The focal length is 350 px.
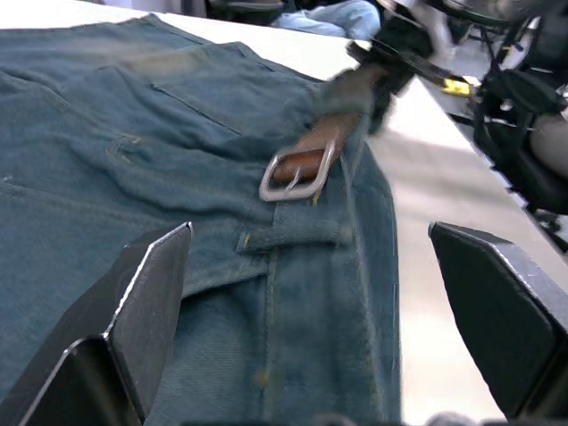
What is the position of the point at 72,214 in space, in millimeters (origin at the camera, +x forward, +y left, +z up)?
(191, 115, -1)

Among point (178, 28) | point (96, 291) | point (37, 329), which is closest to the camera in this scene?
point (96, 291)

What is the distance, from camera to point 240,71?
395mm

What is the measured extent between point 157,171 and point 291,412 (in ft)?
0.531

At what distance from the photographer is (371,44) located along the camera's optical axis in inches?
11.91

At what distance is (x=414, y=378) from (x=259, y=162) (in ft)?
0.542

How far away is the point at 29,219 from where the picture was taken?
0.184 metres

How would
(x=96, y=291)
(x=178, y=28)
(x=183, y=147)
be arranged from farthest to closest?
1. (x=178, y=28)
2. (x=183, y=147)
3. (x=96, y=291)

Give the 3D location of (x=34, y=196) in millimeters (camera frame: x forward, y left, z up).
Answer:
(196, 141, 10)

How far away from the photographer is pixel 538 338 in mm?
61

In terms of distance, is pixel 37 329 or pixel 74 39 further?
pixel 74 39

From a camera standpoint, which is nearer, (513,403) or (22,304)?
(513,403)

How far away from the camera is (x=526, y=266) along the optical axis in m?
0.071

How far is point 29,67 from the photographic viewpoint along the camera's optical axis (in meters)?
0.311

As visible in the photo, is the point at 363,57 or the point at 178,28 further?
the point at 178,28

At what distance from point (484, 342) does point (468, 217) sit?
0.212m

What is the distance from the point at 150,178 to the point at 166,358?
0.163 m

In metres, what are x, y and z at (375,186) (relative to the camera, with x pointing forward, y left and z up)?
(0.245, -0.064, 0.019)

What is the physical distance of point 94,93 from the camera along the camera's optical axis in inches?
11.53

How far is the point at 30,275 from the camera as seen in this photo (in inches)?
6.29

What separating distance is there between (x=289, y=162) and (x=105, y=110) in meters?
0.157

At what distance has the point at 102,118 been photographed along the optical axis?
0.867 feet

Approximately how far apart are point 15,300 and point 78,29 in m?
0.405
